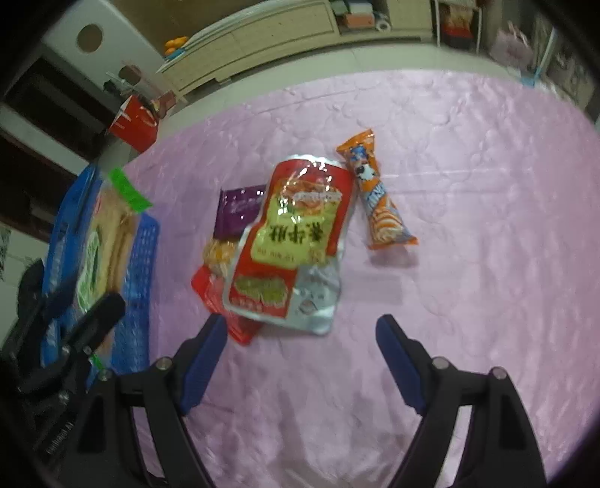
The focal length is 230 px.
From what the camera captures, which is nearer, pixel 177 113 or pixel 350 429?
pixel 350 429

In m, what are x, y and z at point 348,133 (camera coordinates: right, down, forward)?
(0.048, -0.124, 0.207)

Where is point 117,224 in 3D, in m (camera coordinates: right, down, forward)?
(-0.097, -0.016, 0.092)

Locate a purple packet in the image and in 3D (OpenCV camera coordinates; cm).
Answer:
(236, 210), at (-6.0, -4.2, 20.5)

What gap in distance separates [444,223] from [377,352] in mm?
113

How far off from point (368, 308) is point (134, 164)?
1.650ft

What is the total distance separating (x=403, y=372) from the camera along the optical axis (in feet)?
0.244

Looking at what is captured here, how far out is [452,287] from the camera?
0.468 ft

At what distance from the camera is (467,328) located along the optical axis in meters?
0.130

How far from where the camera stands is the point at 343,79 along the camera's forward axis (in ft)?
0.761

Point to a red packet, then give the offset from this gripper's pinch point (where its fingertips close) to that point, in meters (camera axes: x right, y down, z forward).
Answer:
(210,289), offset (-0.086, -0.005, 0.072)

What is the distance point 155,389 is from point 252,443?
0.527 feet

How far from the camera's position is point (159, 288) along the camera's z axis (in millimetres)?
234

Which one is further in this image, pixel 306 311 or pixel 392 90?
pixel 392 90

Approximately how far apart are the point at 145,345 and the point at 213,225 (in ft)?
0.575

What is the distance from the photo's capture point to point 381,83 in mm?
212

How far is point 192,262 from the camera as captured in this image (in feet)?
0.741

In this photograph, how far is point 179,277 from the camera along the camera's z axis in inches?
8.95

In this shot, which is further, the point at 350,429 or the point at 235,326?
the point at 235,326
